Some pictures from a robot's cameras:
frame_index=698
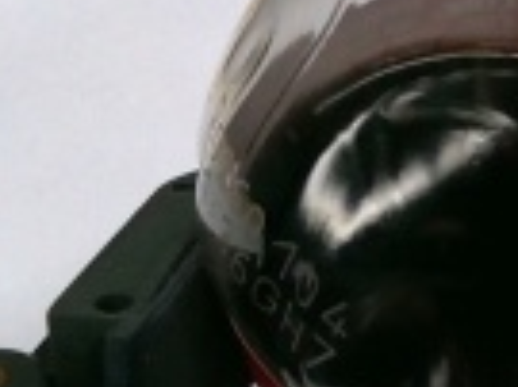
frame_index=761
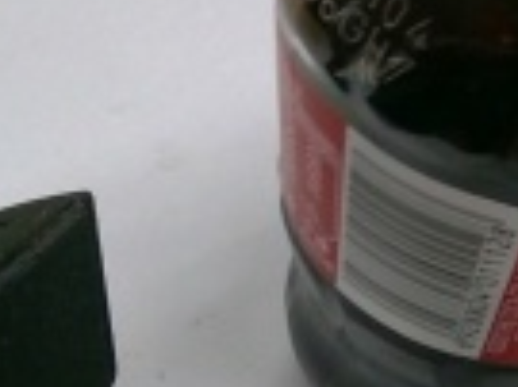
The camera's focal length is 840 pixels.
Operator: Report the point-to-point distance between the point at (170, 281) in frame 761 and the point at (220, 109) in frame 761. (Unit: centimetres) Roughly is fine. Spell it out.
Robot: Five centimetres
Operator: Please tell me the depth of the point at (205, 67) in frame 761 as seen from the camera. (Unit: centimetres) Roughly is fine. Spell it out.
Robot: Twenty-two centimetres
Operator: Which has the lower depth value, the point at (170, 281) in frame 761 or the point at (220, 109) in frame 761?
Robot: The point at (170, 281) in frame 761
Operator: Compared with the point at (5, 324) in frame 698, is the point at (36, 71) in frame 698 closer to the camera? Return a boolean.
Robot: False
